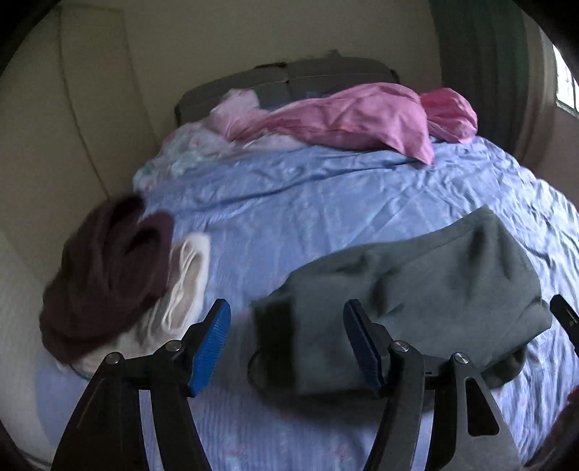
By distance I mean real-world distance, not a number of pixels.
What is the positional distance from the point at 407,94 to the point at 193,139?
2.827ft

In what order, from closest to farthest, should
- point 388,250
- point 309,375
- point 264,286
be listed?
1. point 309,375
2. point 388,250
3. point 264,286

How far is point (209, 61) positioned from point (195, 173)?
1530 mm

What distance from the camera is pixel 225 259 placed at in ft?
1.147

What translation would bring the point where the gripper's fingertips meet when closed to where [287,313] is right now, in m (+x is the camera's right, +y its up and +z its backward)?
(0.001, -0.016, -0.031)

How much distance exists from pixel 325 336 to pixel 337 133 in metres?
0.542

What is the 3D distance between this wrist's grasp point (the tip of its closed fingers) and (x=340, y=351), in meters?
0.050

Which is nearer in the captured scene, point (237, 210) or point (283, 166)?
point (237, 210)

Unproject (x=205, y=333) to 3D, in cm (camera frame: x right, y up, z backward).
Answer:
(-3.3, -3.5, -8.1)

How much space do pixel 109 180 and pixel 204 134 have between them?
98.6cm

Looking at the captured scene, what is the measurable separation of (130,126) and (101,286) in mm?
1975

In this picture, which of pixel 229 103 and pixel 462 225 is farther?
pixel 229 103

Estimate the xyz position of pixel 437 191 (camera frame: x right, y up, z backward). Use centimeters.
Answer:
(32.5, 11.8, -39.1)

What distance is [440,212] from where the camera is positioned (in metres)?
0.340

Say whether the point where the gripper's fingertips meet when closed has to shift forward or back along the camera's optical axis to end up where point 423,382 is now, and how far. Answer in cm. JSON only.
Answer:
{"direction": "back", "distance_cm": 8.0}

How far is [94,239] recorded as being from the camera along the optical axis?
0.173 m

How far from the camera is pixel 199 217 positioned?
1.462 ft

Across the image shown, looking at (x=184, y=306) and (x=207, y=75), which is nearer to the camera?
(x=184, y=306)

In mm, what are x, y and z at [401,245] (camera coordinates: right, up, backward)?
(109, 0, -190)

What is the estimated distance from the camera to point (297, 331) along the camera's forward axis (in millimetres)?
142

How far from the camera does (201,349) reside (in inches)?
2.82

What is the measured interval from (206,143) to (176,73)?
1402mm

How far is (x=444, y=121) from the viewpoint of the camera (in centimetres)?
55.6

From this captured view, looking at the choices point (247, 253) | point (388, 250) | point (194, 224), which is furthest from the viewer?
point (194, 224)

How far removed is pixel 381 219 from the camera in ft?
1.144

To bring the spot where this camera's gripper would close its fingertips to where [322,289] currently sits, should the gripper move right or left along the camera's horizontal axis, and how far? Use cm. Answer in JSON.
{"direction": "right", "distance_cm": 2.6}

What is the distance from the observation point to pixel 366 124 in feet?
1.625
